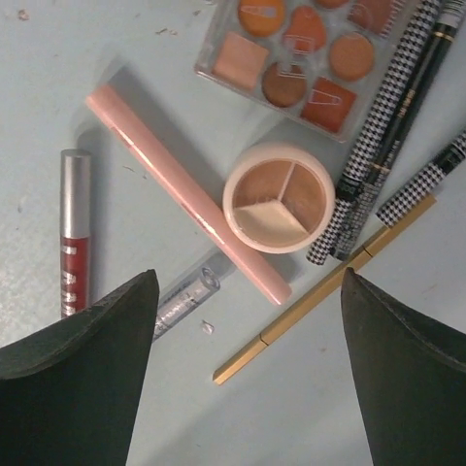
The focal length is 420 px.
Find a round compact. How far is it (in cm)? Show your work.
Position in the image: (278, 193)
Endpoints: (254, 248), (303, 150)
Size in the image = √((303 - 254)² + (248 - 150)²) = 110 px
Physical size ≈ 4.9 cm
Distance from the camera = focal length · physical size / size in the image = 420 · 4.9 / 110 = 18.7 cm
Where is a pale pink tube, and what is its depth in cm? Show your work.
Position in the image: (107, 104)
Endpoints: (95, 91), (283, 301)
Size in the image = √((283 - 95)² + (301 - 91)²) = 282 px
Physical size ≈ 12.8 cm
Distance from the camera = focal length · physical size / size in the image = 420 · 12.8 / 282 = 19.1 cm
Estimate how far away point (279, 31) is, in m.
0.168
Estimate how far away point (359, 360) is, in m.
0.122
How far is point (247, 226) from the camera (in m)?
0.190
